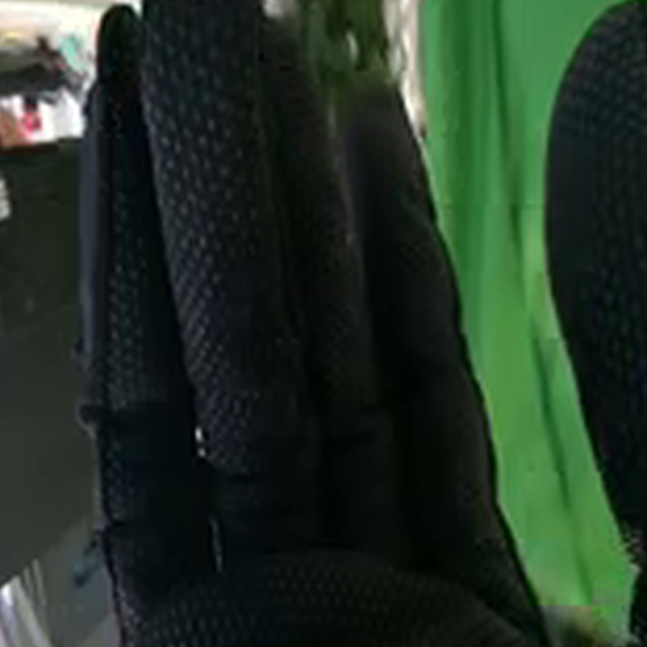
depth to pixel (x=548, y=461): 138.3 centimetres
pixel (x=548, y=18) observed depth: 119.3 centimetres
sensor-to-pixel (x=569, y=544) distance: 137.7 centimetres
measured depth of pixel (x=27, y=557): 74.0 centimetres
